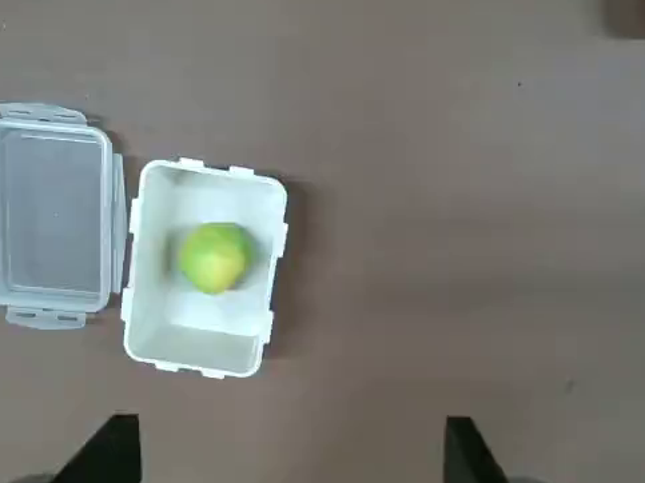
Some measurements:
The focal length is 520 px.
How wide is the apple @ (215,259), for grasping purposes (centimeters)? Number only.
8.5
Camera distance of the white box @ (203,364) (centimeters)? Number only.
57.0
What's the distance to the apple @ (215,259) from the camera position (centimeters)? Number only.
57.7
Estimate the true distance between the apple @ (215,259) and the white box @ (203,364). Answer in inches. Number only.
4.6
